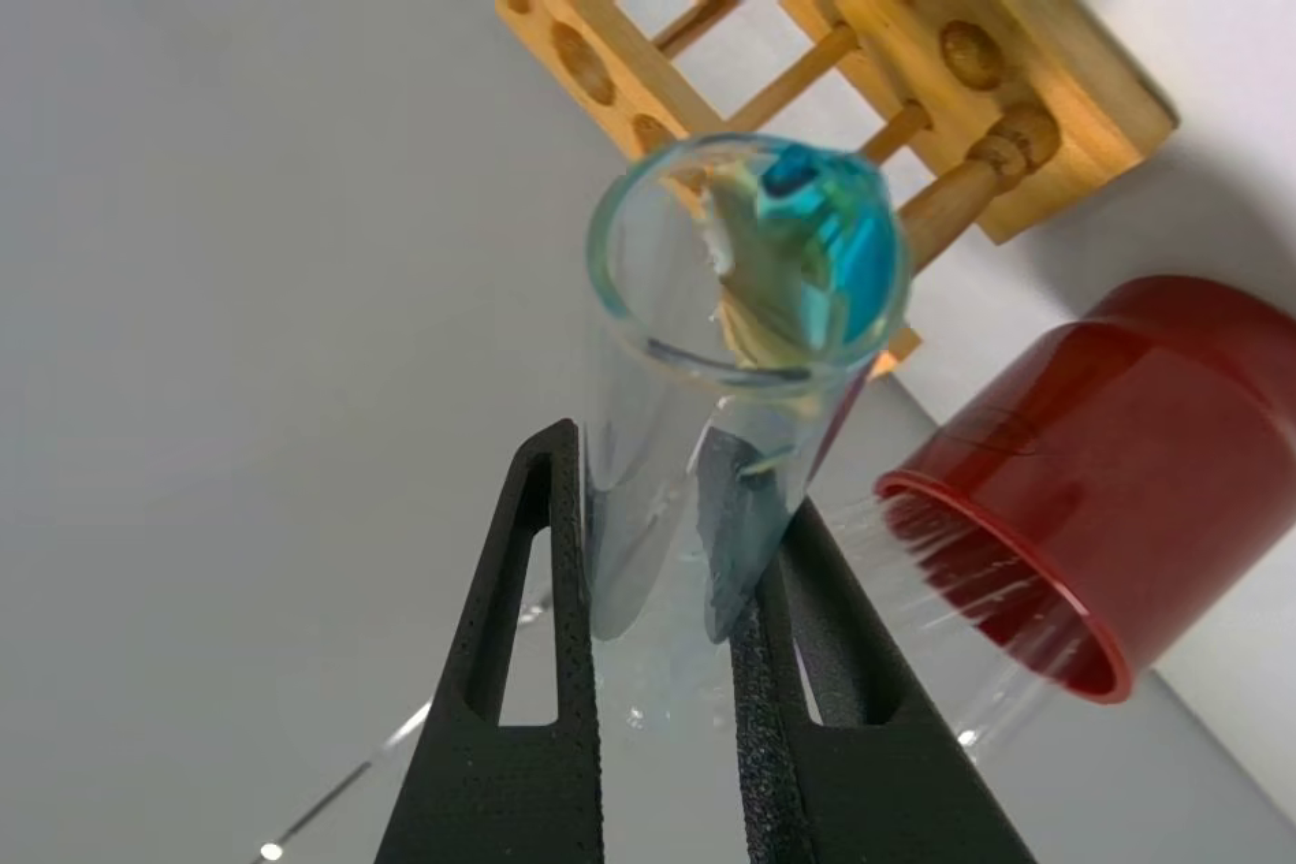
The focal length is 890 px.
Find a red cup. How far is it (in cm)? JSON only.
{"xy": [1132, 460], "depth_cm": 20.8}
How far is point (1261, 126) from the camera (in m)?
0.185
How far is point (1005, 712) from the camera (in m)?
0.425
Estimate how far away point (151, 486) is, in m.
0.409
